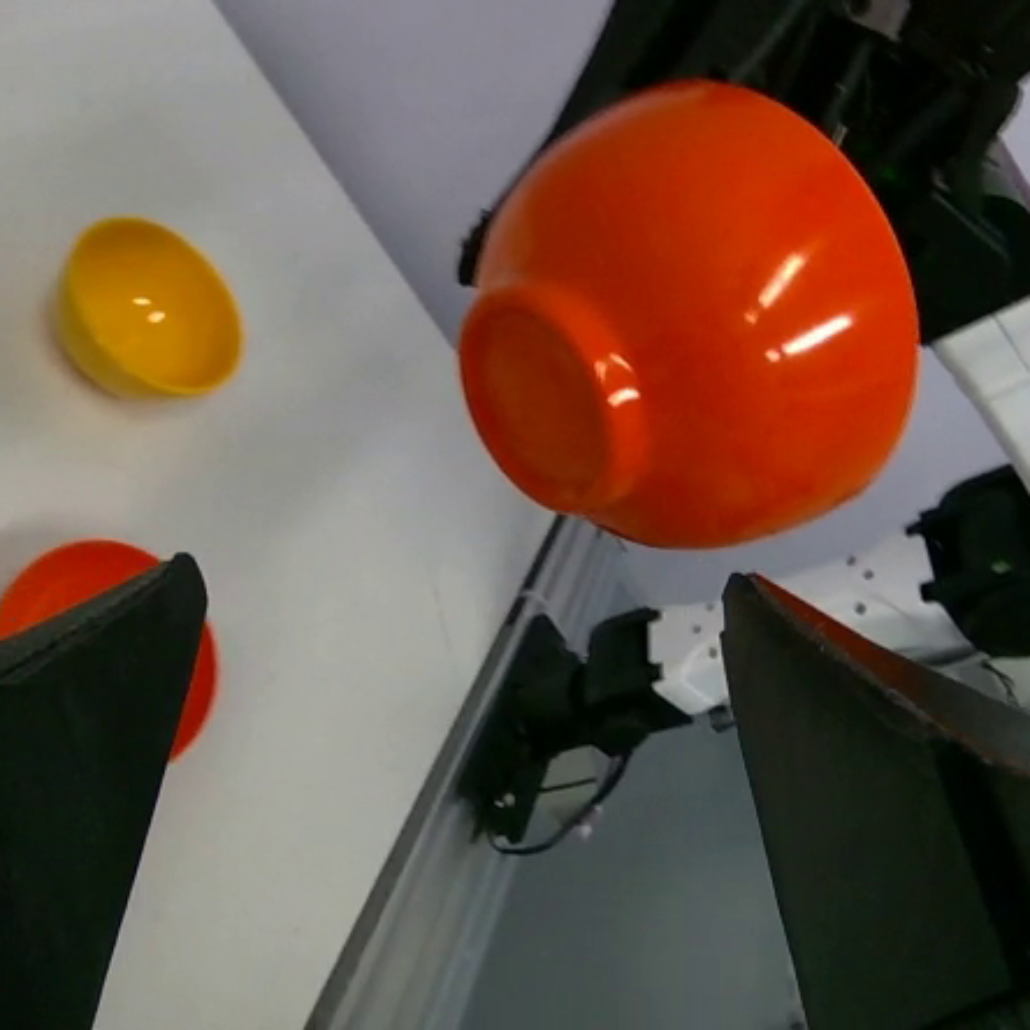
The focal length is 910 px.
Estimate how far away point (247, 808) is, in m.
0.51
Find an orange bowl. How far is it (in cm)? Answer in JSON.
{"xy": [68, 576], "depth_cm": 43.5}
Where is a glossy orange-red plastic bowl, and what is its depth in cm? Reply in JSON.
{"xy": [687, 351], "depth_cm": 17.3}
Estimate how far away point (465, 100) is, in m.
0.78
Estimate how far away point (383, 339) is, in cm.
77.7
